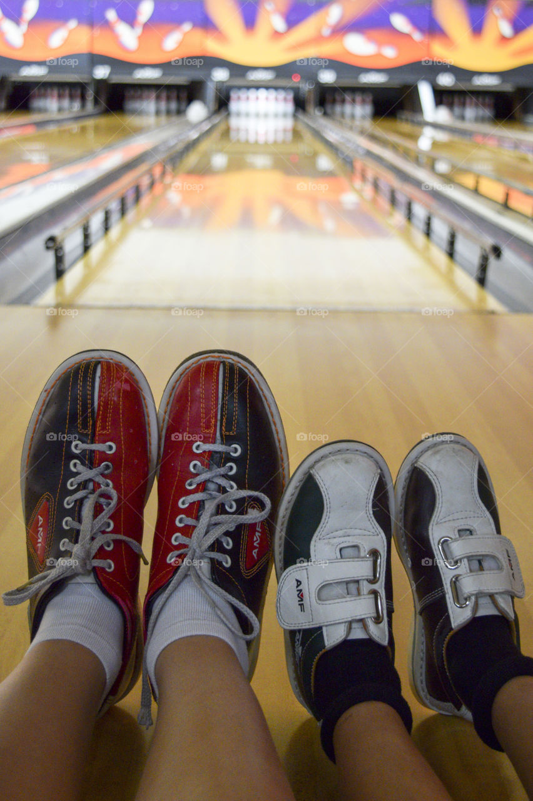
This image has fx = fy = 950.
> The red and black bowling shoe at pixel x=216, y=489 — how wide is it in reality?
about 9.0 cm
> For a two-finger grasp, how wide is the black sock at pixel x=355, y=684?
about 7.1 cm
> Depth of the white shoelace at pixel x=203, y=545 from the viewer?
about 64.9 cm
